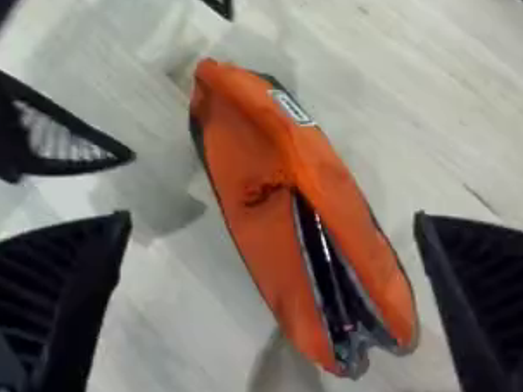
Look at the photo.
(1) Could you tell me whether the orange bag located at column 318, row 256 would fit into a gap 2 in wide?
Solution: No.
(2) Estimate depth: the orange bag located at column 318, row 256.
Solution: About 37.1 cm.
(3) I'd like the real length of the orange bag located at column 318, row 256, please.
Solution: About 21.2 cm.
